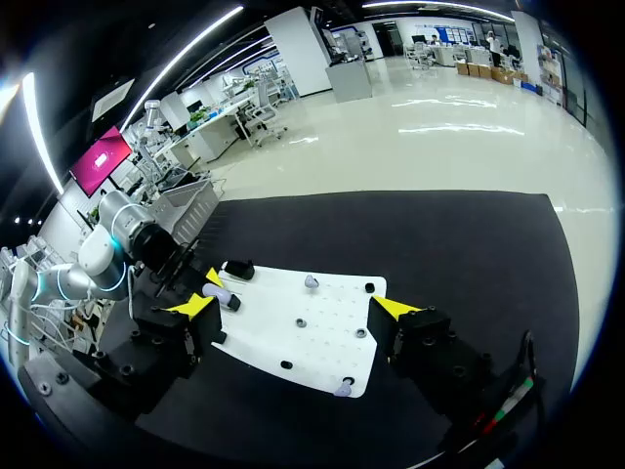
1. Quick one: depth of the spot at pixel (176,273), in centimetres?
30.2
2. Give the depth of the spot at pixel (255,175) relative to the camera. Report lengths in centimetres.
245.6
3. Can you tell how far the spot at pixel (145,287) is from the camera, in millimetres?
455
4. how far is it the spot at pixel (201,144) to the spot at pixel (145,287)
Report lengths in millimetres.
3807
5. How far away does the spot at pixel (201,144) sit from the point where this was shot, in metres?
3.459
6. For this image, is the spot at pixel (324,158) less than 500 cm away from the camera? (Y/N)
Y.
